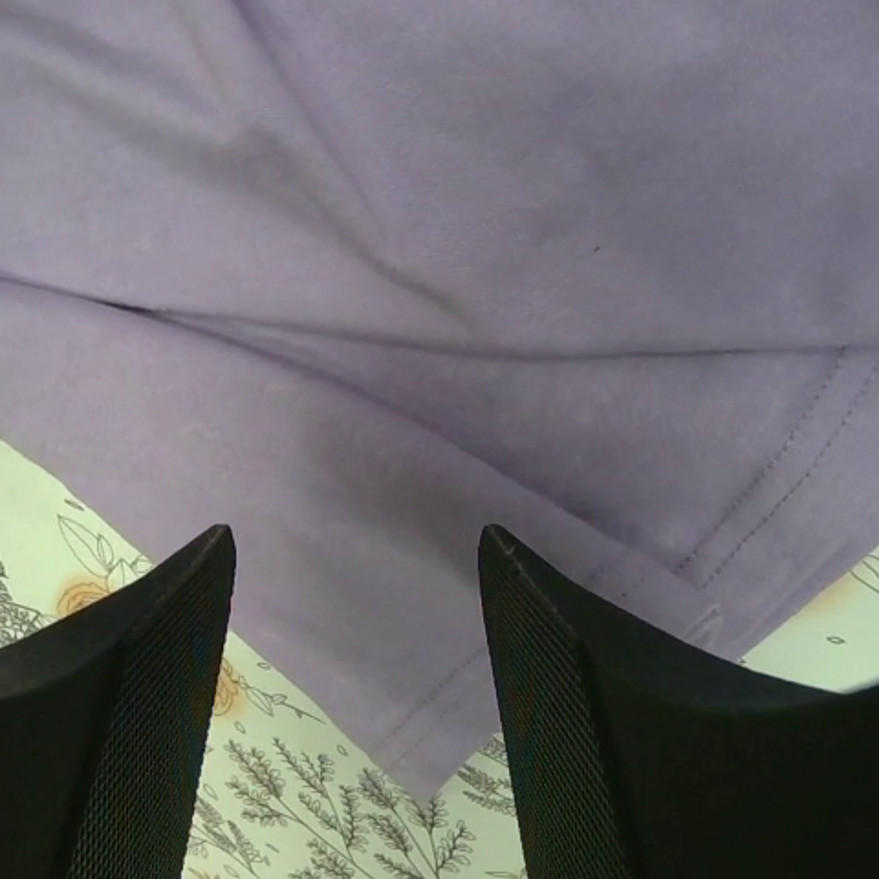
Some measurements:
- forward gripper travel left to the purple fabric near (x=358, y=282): 61 millimeters.
